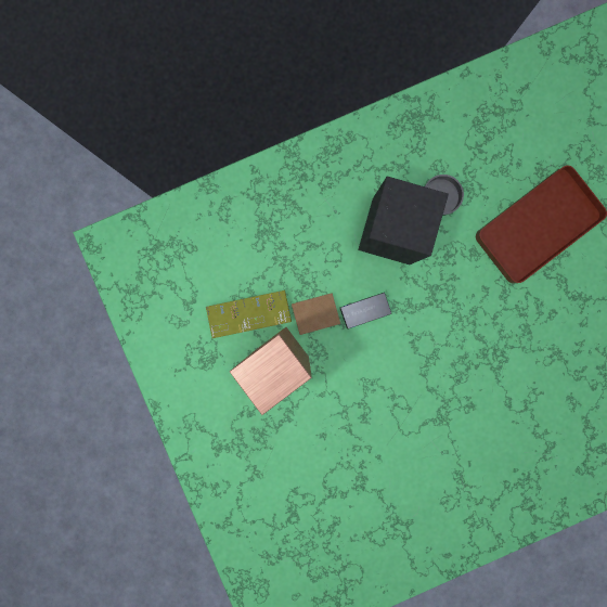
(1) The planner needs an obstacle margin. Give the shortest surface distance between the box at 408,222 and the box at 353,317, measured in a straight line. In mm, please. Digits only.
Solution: 51
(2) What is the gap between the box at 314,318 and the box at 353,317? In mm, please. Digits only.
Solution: 5
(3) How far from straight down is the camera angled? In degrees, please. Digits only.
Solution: 1
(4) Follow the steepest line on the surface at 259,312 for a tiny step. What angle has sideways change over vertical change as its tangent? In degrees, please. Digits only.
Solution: 90
